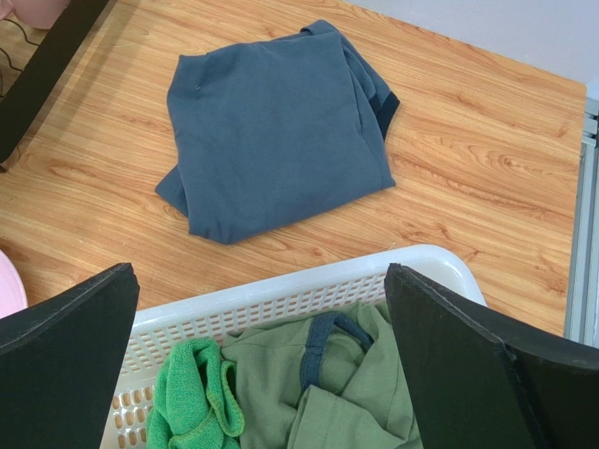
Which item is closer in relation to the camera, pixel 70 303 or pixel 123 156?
pixel 70 303

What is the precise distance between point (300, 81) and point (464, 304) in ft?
1.315

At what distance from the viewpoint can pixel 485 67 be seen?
0.563 m

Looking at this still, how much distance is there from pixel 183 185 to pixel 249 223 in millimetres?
74

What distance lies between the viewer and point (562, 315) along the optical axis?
465mm

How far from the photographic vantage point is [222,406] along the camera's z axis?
0.321 meters

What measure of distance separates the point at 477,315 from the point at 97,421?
9.9 cm

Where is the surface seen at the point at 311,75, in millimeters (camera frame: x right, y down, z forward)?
(12, -162, 473)

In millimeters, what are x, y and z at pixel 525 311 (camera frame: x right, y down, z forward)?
(229, 89, 461)

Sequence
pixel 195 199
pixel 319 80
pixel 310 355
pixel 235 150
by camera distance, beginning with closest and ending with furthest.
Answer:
pixel 310 355 → pixel 195 199 → pixel 235 150 → pixel 319 80

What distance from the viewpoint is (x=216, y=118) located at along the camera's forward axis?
44.5cm

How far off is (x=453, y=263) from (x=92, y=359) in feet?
0.961

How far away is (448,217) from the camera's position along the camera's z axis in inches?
18.98

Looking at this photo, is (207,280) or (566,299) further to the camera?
(566,299)

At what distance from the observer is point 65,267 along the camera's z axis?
0.395 meters

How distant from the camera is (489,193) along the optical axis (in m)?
0.502

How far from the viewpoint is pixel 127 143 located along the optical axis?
448 millimetres
